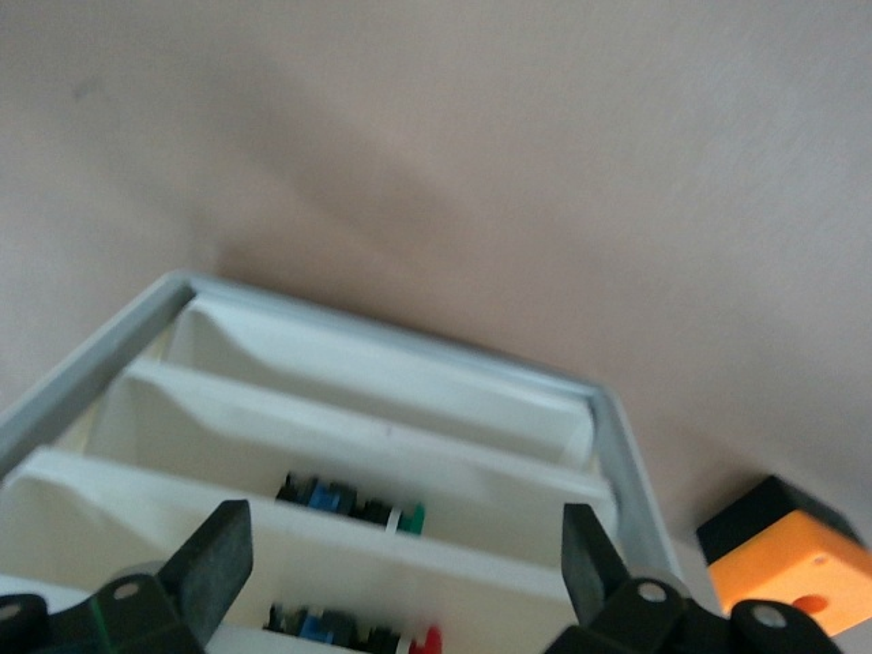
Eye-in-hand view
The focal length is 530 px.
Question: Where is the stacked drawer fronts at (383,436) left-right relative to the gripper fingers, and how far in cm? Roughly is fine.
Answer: left 2 centimetres

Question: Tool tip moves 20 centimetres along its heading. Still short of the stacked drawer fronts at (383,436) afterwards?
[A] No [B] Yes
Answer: [A] No

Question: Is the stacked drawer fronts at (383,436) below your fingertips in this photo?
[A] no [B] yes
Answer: [A] no

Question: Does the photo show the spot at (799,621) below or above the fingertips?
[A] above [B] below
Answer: [B] below

